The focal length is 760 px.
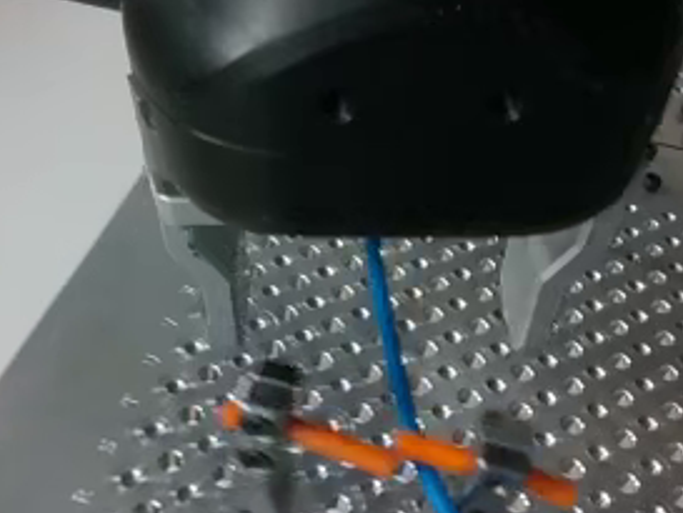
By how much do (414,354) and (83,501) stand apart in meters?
0.139

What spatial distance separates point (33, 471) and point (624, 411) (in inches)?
8.76

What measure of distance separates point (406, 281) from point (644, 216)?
14.4 cm

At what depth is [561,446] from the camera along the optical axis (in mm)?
289

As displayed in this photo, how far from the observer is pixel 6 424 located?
263mm

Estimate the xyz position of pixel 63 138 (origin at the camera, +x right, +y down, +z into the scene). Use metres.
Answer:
(-0.149, -0.063, 0.407)

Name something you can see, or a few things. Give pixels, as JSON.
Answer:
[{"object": "bar", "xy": [346, 446]}]

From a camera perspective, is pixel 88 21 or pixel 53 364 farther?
pixel 88 21

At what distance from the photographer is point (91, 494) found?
9.79 inches

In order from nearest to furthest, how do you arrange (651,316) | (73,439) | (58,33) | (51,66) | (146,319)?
(73,439) → (146,319) → (651,316) → (51,66) → (58,33)

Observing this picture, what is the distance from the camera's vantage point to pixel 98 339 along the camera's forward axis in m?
0.297

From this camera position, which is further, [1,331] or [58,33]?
[58,33]

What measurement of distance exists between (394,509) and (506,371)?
0.271 feet

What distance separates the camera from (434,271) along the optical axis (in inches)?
13.79

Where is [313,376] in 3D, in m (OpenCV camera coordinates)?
(-0.011, 0.047, 0.297)

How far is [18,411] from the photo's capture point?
26.8cm

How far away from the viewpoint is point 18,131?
407 millimetres

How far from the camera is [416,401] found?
0.295 metres
